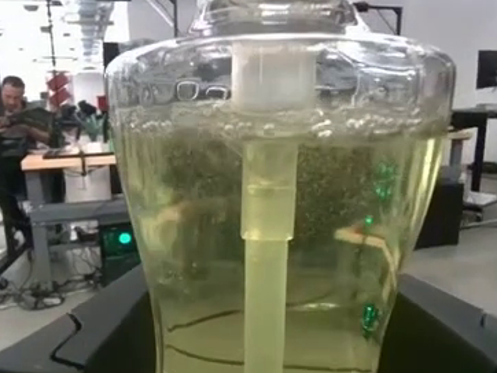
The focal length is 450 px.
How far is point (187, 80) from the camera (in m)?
0.075
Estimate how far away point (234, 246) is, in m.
0.078
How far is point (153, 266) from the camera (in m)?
0.086
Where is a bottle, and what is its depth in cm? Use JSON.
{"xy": [282, 110], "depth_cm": 7.2}
